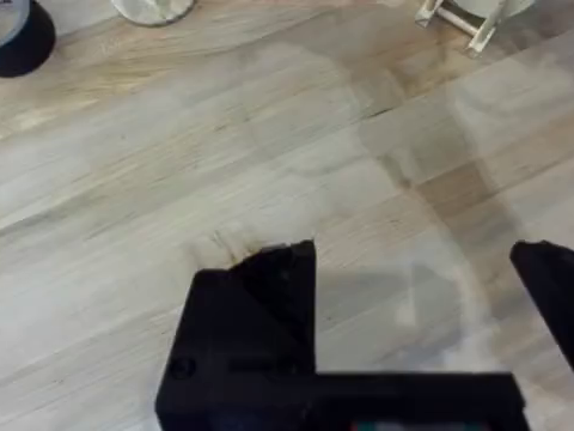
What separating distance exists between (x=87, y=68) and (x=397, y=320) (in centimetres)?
42.5

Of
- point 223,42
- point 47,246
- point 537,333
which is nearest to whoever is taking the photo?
point 537,333

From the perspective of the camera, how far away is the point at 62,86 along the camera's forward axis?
0.488m

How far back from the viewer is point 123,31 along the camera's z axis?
50.2cm

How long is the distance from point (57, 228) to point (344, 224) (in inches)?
11.40

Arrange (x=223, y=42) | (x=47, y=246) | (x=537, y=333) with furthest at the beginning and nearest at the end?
1. (x=223, y=42)
2. (x=47, y=246)
3. (x=537, y=333)

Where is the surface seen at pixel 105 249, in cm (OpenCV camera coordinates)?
(-18.0, 3.4, 44.8)

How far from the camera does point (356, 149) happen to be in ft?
1.526

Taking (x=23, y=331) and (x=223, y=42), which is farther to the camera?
(x=223, y=42)

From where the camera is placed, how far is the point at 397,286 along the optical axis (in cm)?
43.2

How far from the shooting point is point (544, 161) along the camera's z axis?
0.457 m

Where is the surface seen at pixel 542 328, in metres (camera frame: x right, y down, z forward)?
(0.256, 0.113, 0.419)

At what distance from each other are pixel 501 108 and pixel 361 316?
10.95 inches

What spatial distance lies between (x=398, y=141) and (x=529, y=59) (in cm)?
18.7

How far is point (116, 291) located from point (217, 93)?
0.230 metres

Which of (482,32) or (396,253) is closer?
(396,253)

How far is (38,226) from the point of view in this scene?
454 millimetres

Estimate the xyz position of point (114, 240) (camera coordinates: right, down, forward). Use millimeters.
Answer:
(-172, 25, 450)

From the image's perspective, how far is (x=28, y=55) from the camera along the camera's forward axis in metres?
0.473

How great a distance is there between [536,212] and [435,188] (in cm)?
10.9

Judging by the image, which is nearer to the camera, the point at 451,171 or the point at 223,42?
the point at 451,171

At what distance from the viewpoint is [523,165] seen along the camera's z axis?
0.457 m

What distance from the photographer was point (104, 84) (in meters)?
0.488
